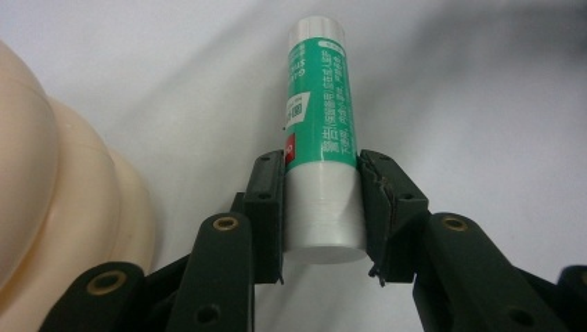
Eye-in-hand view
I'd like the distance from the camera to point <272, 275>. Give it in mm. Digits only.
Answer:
74
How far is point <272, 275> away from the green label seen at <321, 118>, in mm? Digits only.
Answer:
45
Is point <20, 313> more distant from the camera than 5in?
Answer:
no
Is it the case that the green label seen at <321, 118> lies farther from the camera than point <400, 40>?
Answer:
no
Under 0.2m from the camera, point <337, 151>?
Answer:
yes
